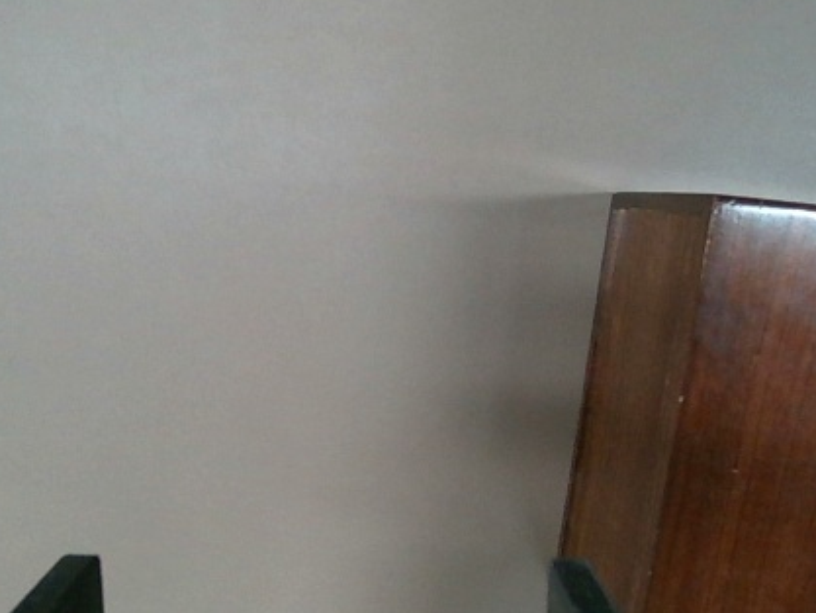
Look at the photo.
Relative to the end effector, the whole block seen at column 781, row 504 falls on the right.
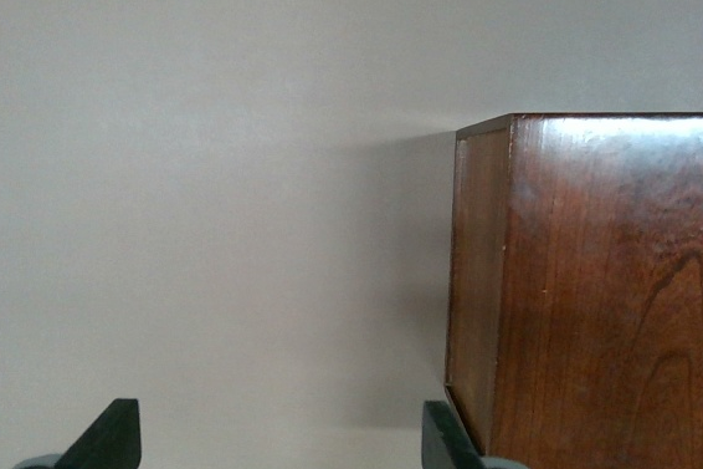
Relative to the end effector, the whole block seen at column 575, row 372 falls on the right.
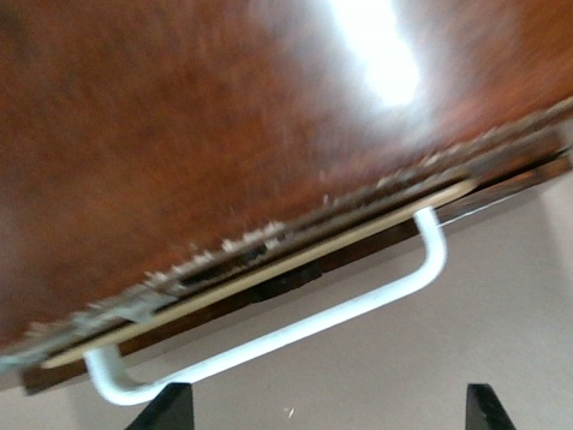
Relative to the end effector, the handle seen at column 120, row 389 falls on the left.
